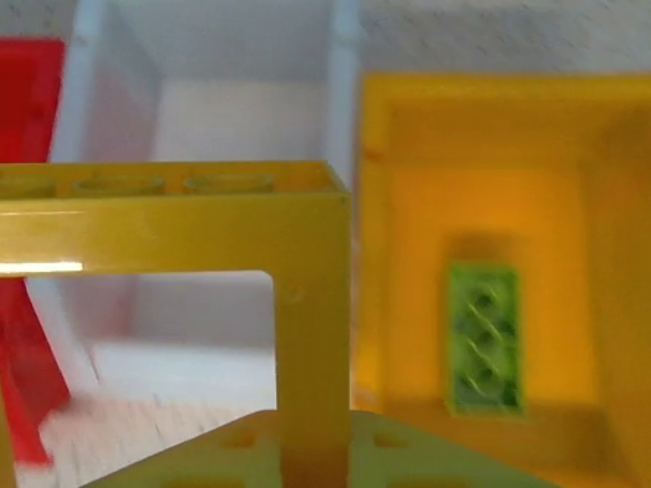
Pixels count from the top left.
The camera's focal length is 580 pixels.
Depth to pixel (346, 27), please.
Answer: 22.9 cm
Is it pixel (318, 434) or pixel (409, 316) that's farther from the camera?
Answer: pixel (409, 316)
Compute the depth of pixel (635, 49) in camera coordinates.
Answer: 30.3 cm
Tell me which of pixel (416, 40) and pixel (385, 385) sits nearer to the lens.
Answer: pixel (385, 385)
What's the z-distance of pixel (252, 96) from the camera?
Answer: 30.9 cm
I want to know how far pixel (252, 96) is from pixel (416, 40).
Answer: 9.5 cm
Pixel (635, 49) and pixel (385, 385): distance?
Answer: 21.9 cm
